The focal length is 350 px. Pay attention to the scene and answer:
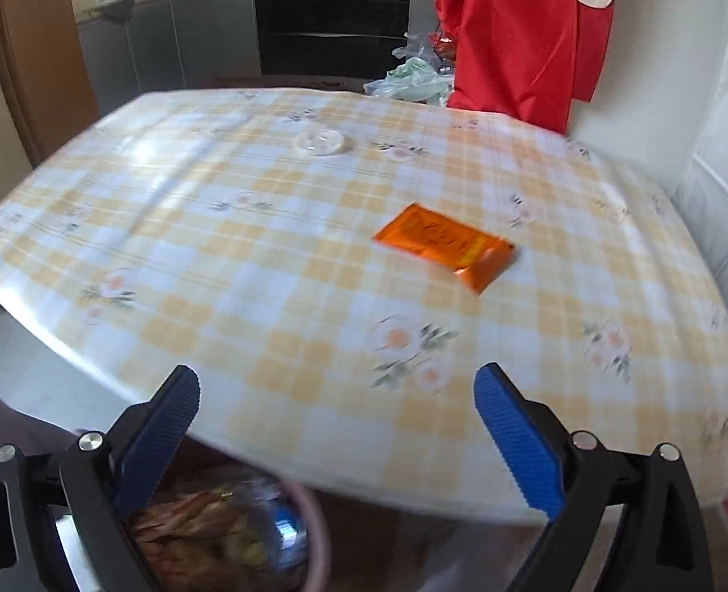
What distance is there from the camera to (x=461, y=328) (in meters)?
0.272

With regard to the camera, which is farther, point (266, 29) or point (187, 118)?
point (266, 29)

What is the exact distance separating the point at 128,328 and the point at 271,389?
14.3cm

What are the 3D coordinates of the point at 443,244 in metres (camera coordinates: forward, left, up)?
(0.316, -0.074, 0.047)

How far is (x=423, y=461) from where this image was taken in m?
0.207

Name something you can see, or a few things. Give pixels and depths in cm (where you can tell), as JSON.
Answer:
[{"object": "table", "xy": [236, 261], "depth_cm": 30.4}, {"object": "small clear plastic lid", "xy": [320, 143]}, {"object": "red garment", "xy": [513, 4], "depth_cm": 36.1}, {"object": "orange sachet", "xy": [444, 244], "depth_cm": 31.8}]

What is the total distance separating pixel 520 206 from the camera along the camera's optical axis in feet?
1.244

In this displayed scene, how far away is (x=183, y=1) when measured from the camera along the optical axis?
120.4cm

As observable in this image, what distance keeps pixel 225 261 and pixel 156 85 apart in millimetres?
1740

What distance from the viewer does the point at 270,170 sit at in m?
0.399

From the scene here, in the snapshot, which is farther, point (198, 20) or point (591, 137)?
point (198, 20)

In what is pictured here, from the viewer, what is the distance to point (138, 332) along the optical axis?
0.249 meters

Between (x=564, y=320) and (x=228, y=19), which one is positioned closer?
(x=564, y=320)

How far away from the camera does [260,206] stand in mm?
354

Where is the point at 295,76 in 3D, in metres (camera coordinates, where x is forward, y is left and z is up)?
(1.811, 0.402, 1.343)

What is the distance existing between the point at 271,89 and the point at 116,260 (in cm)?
48.7

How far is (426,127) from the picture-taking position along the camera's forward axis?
0.494m

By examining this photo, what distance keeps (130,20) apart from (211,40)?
2.500ft
